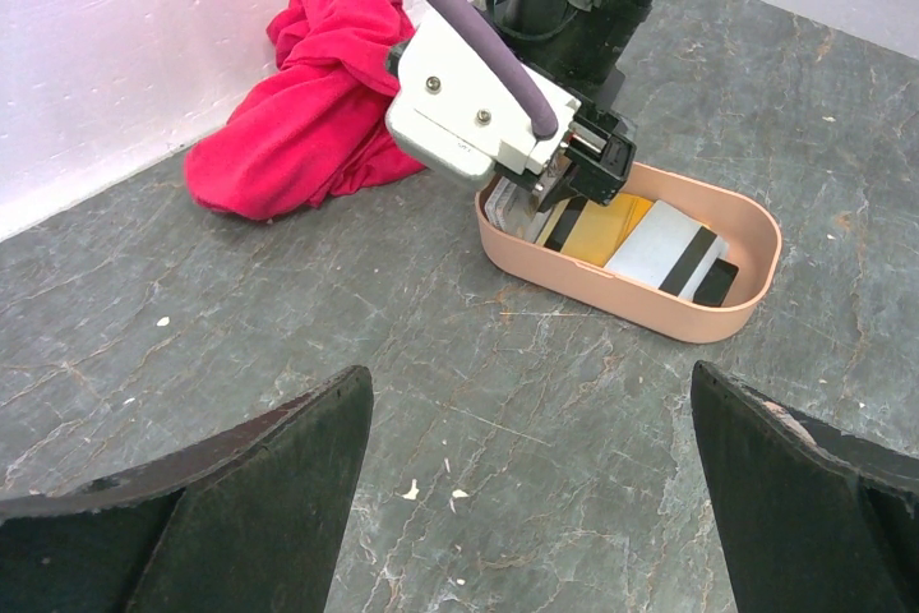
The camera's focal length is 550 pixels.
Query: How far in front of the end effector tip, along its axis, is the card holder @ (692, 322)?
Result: 4.5 in
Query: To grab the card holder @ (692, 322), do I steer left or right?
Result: right
